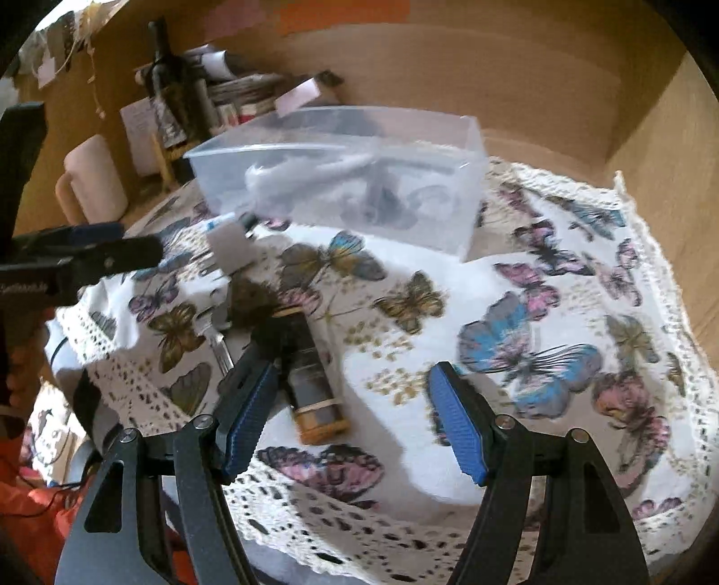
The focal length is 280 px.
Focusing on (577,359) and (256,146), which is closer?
(577,359)

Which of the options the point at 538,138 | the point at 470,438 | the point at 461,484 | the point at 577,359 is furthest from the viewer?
the point at 538,138

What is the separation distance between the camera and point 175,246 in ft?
0.739

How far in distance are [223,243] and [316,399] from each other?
4.95 inches

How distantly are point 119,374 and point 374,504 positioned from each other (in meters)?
0.176

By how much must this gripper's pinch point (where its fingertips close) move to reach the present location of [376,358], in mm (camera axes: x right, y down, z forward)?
(11, -5, 14)

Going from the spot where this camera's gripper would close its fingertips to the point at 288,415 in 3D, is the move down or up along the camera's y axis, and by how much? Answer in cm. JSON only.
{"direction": "down", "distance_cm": 2.0}

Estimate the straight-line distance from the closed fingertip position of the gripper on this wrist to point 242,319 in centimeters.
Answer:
7.4

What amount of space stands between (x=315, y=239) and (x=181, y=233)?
0.147 metres

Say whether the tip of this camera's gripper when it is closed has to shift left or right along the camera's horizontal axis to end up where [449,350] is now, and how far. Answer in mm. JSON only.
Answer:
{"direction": "right", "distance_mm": 51}

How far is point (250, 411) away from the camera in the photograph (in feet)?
0.259

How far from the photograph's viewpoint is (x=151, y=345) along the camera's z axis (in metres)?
0.151

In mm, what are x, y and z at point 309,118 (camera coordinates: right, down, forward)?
(-55, -226, 293)

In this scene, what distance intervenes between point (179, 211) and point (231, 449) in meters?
0.302

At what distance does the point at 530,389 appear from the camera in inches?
4.64

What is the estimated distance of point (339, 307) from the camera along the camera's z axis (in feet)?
0.548

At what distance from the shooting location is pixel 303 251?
7.97 inches

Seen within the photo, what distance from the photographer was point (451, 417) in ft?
0.280

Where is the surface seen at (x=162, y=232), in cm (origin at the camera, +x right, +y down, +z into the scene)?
(-20.5, -7.1, 24.2)

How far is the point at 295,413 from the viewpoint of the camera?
11.5cm

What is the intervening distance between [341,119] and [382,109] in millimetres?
56

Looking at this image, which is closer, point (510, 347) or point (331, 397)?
point (331, 397)

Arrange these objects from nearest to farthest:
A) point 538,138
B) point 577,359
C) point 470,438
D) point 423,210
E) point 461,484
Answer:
point 470,438 → point 461,484 → point 577,359 → point 423,210 → point 538,138

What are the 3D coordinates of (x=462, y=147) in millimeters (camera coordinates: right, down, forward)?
(130, -179, 276)

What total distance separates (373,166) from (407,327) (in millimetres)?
102

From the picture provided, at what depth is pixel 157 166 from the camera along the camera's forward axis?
0.368 meters
